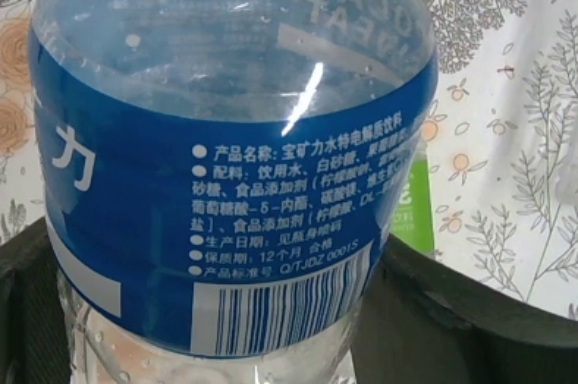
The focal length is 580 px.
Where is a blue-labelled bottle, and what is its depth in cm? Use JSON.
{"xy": [232, 54], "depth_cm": 6.8}
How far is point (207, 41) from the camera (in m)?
0.069
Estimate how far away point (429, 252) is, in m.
0.260
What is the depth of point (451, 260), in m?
0.307
